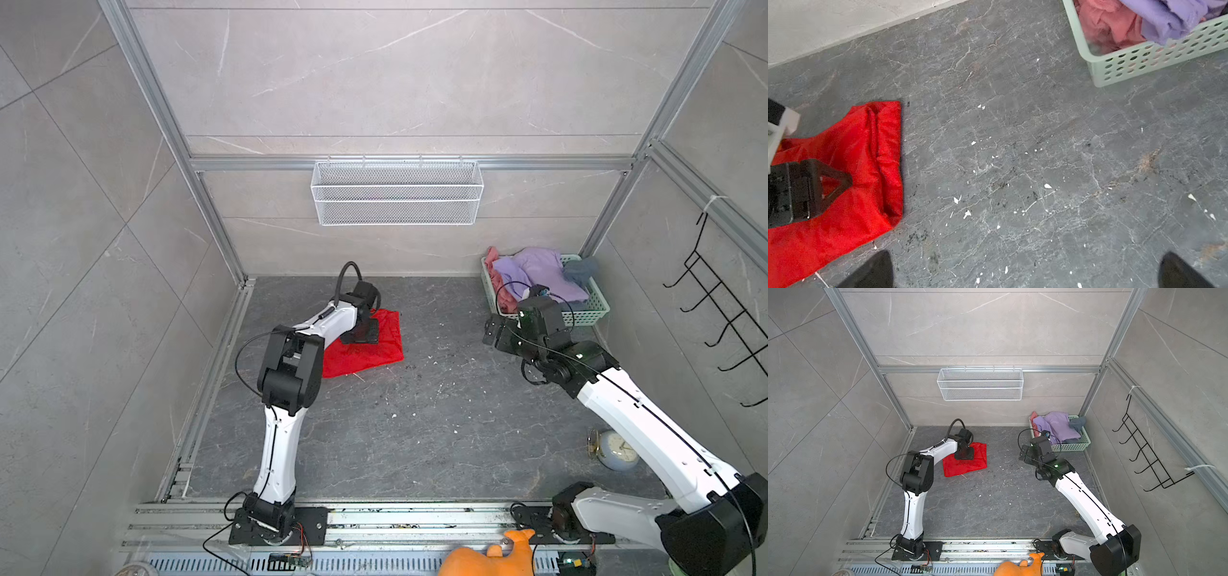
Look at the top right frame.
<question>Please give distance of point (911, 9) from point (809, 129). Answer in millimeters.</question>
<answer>roughly 276 mm</answer>
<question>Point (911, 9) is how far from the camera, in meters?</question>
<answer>roughly 0.532 m</answer>
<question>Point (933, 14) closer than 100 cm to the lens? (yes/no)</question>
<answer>yes</answer>
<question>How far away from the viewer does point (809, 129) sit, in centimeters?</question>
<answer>roughly 52.0 cm</answer>
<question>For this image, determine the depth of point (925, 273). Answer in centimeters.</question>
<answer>roughly 36.9 cm</answer>
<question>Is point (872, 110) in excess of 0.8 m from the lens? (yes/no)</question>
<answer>no</answer>
